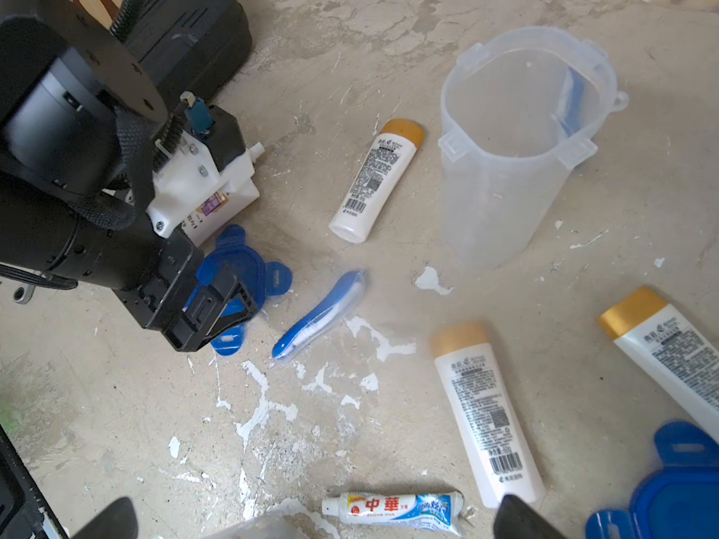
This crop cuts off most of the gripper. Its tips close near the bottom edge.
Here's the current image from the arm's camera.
### Is the lid at <712, 537> rightward of where the gripper currently is?
Yes

### Is the toothpaste tube at <427, 512> rightward of where the gripper currently is?
Yes

### Is the lid at <712, 537> still farther away than 0.11 m along the line the tool tip is pointing?
No

### Along the gripper frame's vertical axis, how far is the lid at <712, 537> from where the gripper points? Give it in m.
Jog 0.122 m down.

